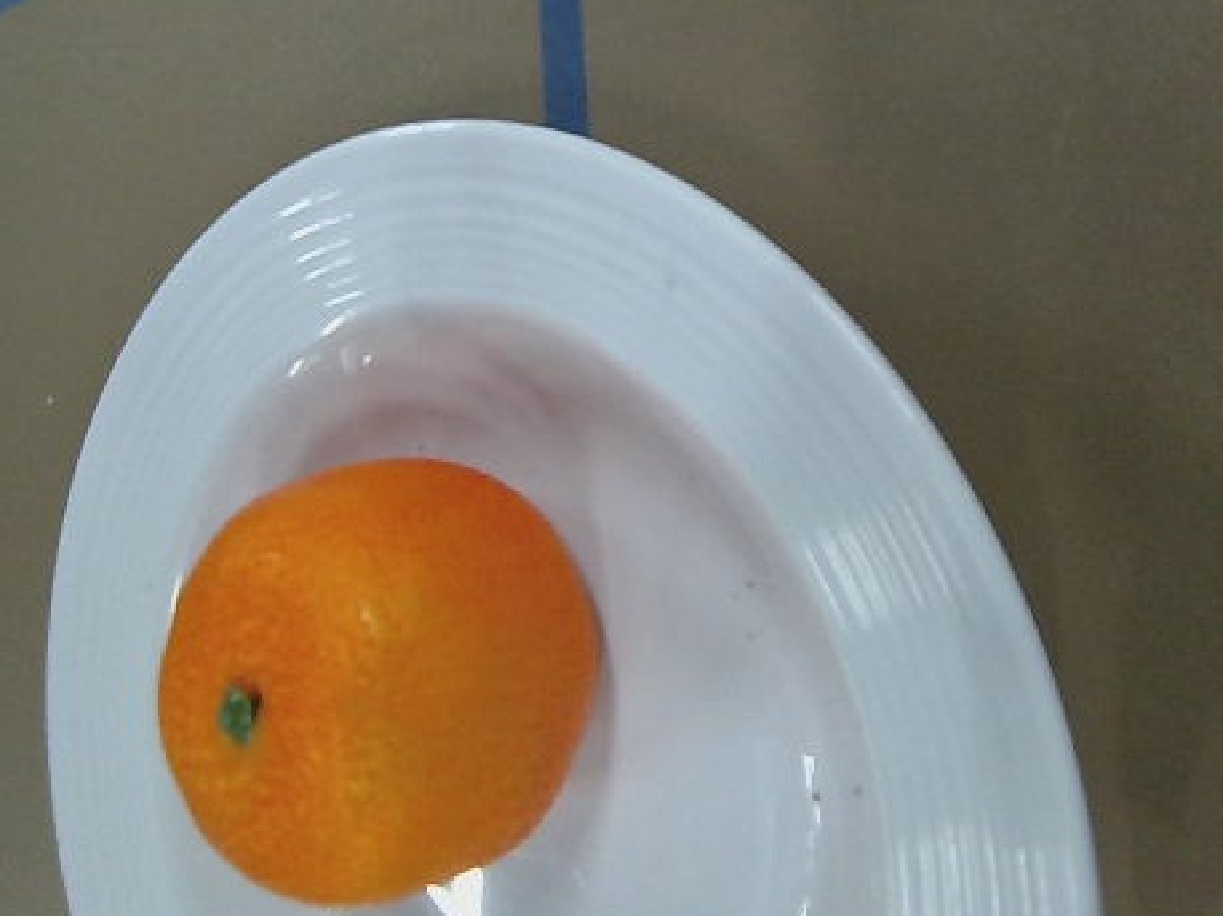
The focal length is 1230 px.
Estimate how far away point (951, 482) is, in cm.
15.3
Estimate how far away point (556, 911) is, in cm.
22.5
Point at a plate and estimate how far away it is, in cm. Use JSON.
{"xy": [823, 783], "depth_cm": 19.3}
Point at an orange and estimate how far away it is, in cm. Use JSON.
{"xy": [385, 652], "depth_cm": 18.3}
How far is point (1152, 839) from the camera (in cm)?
17.3
